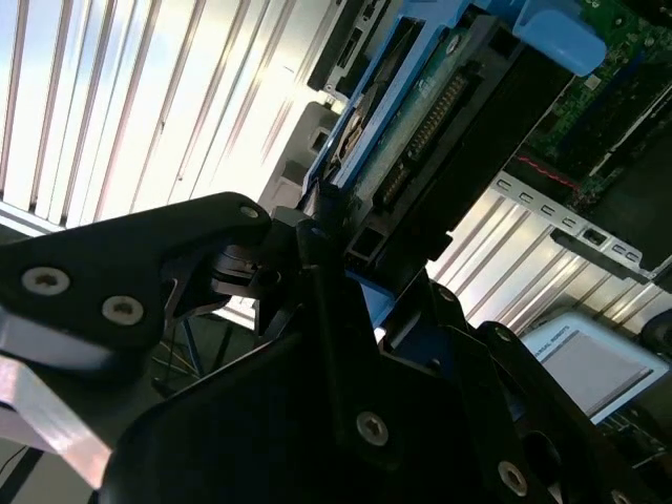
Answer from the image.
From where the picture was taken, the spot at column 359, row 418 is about 6.8 centimetres away.
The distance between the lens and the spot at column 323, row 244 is 11.6 centimetres.
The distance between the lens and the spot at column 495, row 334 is 12.2 centimetres.
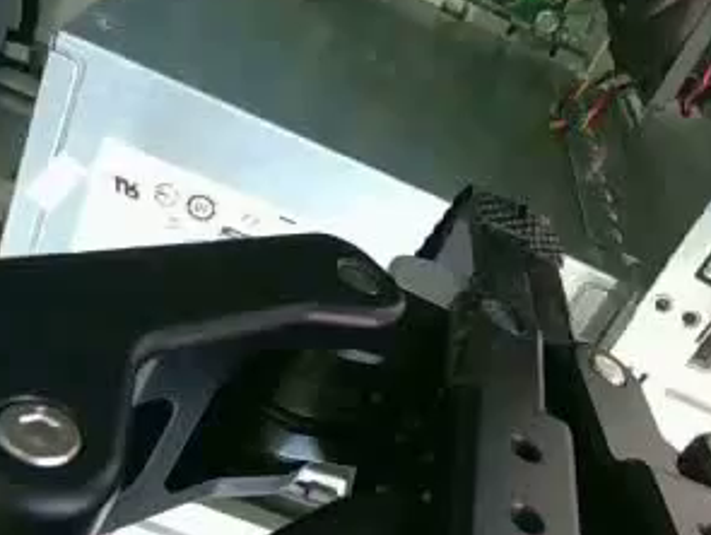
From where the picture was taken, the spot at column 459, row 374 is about 10.7 centimetres away.
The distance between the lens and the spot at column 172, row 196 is 22.2 centimetres.
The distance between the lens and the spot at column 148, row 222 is 22.6 centimetres.
